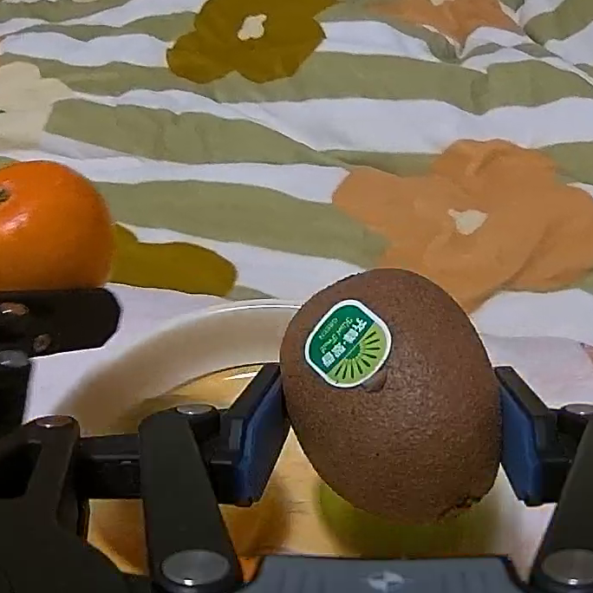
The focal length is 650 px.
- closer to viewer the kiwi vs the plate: The kiwi
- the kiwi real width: 4.3 centimeters
